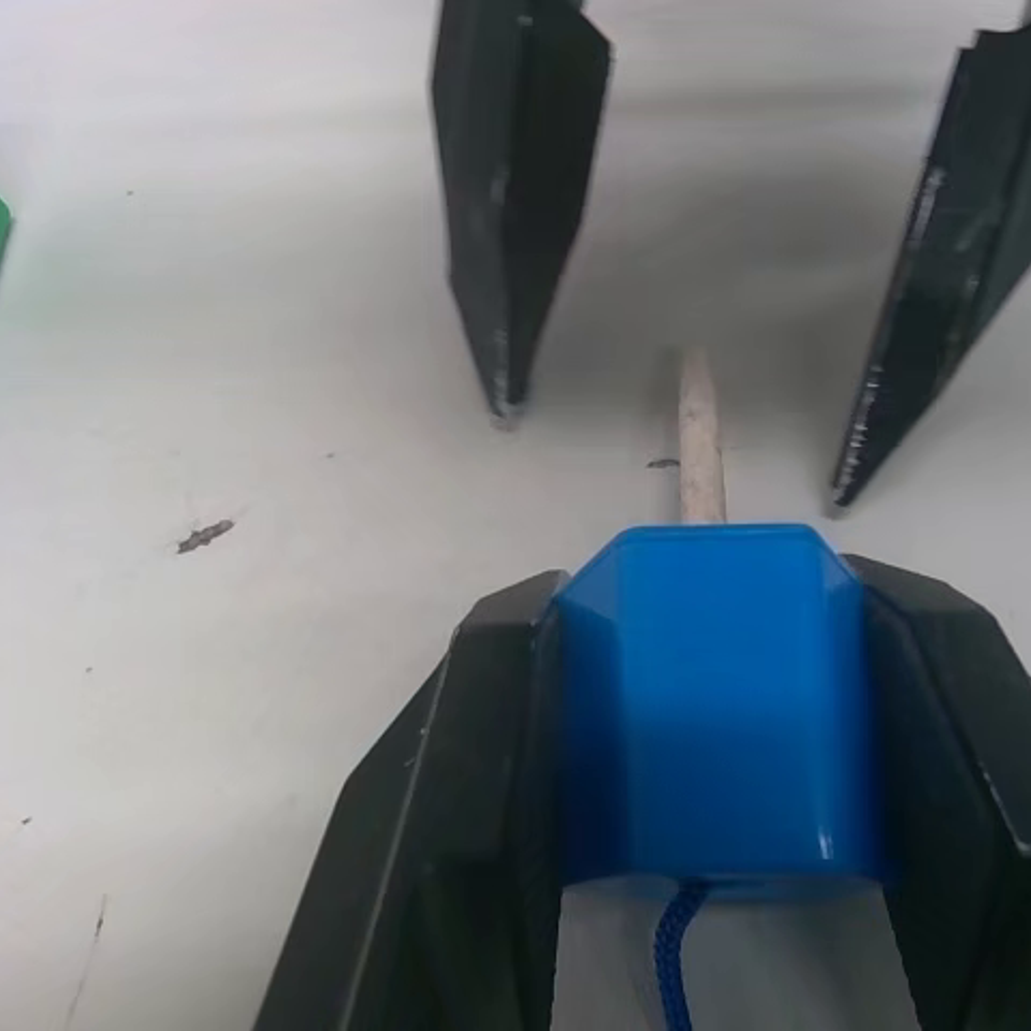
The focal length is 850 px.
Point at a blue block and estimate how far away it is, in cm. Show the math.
Pixel: (720, 729)
Edge pixels: (713, 527), (723, 882)
Size in pixels = √((723 − 713)² + (882 − 527)²) = 355 px
True size ≈ 3.1 cm
Depth = focal length × true size / size in pixels = 850 × 3.1 / 355 = 7.4 cm
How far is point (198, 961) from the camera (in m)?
0.083
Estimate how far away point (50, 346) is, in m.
0.125
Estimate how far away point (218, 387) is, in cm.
11.8
